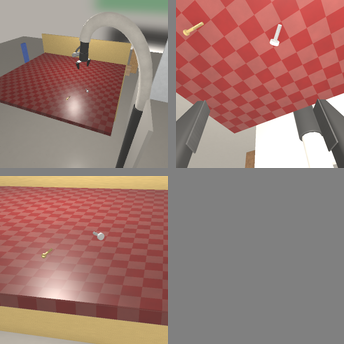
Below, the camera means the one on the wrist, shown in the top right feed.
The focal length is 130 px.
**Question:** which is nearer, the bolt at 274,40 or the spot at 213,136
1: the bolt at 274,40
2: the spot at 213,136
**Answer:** 1

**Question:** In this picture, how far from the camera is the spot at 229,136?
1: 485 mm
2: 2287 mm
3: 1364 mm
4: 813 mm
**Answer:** 2

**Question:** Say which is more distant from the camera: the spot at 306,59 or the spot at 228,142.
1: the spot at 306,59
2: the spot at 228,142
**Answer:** 2

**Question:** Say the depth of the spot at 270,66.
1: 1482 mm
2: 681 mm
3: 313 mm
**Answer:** 3

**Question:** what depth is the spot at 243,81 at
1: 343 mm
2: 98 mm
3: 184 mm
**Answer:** 1

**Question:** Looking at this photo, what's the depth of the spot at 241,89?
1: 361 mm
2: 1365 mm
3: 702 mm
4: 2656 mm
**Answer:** 1

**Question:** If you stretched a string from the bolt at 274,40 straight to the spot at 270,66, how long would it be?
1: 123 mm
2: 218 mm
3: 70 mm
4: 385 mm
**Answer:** 3

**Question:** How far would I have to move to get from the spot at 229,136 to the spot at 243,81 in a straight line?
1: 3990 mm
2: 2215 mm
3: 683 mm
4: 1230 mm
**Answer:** 2

